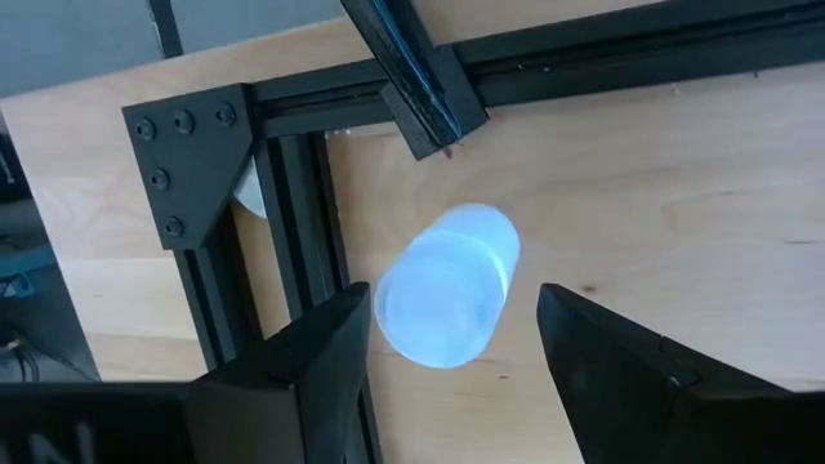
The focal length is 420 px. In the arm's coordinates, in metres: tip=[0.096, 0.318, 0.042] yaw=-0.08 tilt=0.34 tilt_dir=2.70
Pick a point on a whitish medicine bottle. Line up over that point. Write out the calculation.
Whitish medicine bottle: at (444, 297)
Going straight down, the gripper lands at: (454, 308)
Error right in the image: about -0.002 m
Error up in the image: about 0.004 m
Image right, in the arm's axes = (cos(yaw), sin(yaw)) = (cos(-0.08), sin(-0.08)) = (0.997, -0.080)
Image up, in the arm's axes = (-sin(yaw), cos(yaw)) = (0.080, 0.997)
Move = error right * image right + error up * image up = -0.002 * (0.997, -0.080) + 0.004 * (0.080, 0.997) = (-0.002, 0.004) m
New position = tip + move = (0.096, 0.318) + (-0.002, 0.004) = (0.094, 0.322) m
Length of the move = sqrt((-0.002)^2 + 0.004^2) = 0.004 m
Already lined up (within 0.02 m)? 0.004 < 0.02, so yes
